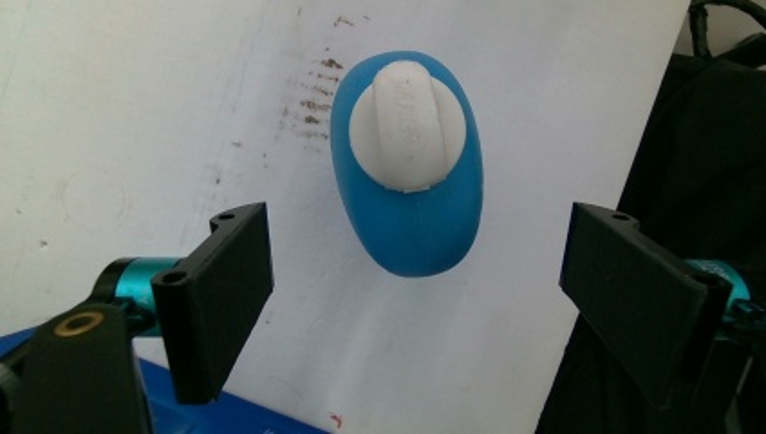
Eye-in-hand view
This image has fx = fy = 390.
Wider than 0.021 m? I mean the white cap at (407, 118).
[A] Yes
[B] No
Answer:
A
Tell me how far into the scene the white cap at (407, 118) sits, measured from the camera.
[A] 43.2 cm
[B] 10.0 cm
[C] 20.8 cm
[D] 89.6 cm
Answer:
B
